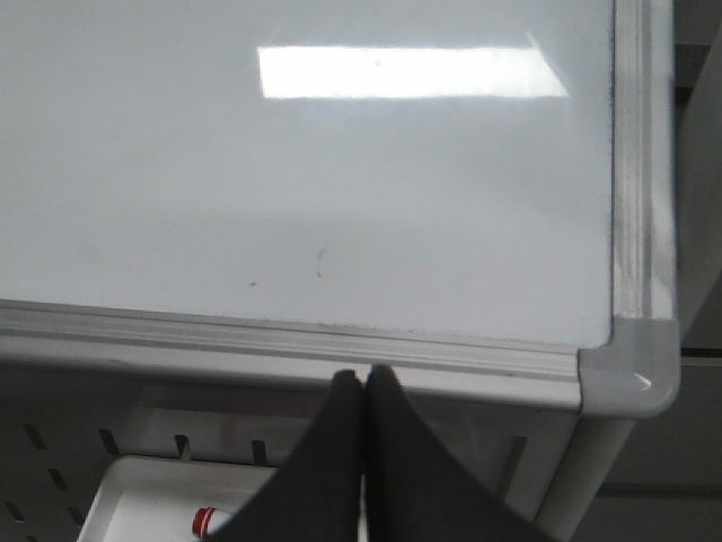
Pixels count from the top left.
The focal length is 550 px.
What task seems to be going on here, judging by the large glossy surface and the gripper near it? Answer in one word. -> Wiping
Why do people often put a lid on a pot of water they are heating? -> So it boils faster
The point at (170, 497): how do the jaws need to move on all three axes to get there (centimetres)? -> 10.5 cm left; 15.7 cm down; 14.2 cm forward
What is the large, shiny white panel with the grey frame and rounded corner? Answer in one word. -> Whiteboard
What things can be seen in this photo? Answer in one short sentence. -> A whiteboard with a grey frame, dark gripper fingers, and a white tray holding something with a red end.
